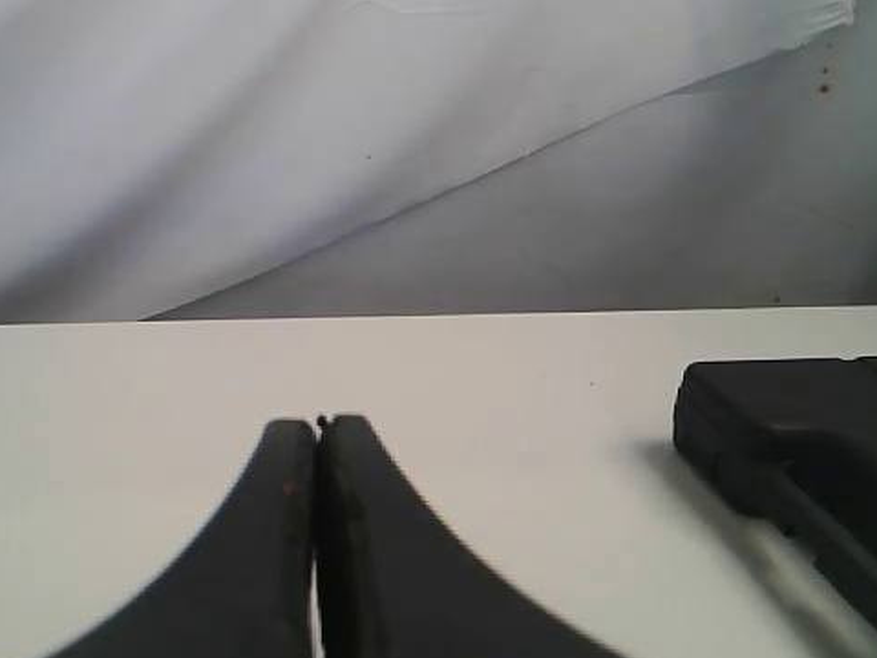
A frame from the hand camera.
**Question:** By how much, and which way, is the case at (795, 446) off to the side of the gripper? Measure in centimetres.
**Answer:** 24.8 cm right.

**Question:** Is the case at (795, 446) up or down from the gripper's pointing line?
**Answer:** Down.

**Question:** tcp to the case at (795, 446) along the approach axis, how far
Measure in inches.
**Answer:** 12.1 in.

